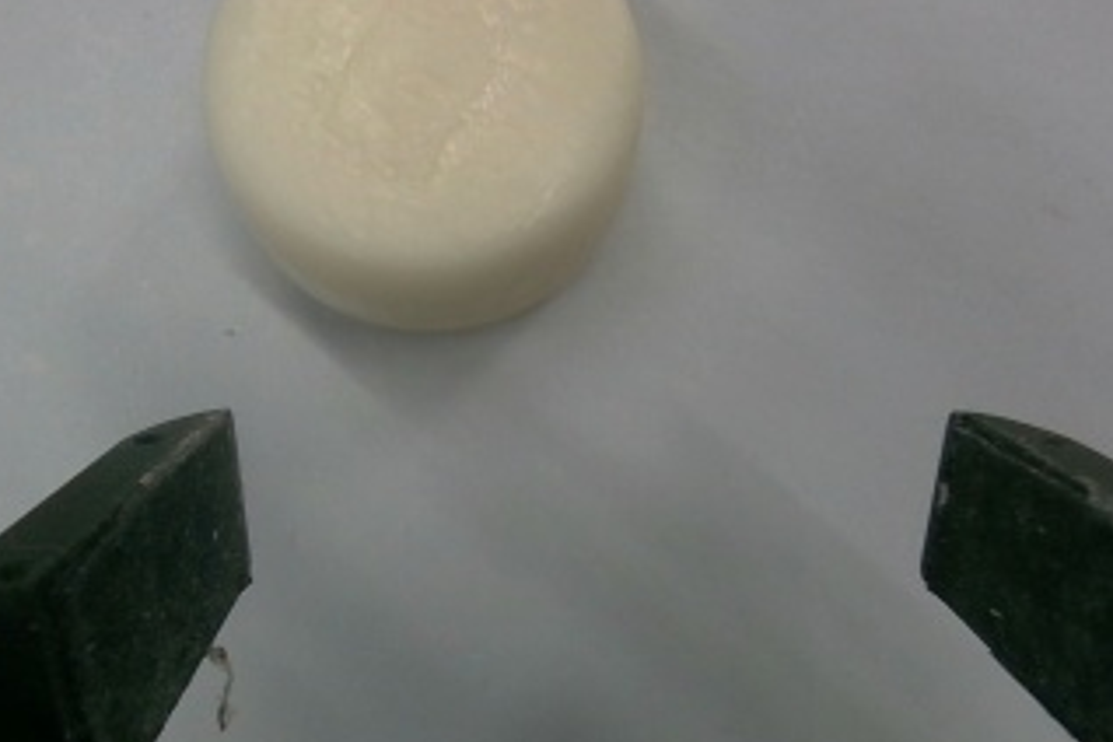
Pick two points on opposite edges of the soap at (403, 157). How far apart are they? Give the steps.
True size ≈ 5.8 cm
Opposite edges: (218, 157), (631, 157)
Size in pixels = 631 - 218 = 413 px
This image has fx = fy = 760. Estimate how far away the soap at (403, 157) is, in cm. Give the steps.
Depth = focal length × true size / size in pixels = 760 × 5.8 / 413 = 10.7 cm
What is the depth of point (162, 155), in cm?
13.8
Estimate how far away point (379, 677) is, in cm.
12.7
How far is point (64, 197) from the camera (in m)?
0.137
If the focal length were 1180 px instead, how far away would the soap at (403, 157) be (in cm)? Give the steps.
Depth = focal length × true size / size in pixels = 1180 × 5.8 / 413 = 16.6 cm
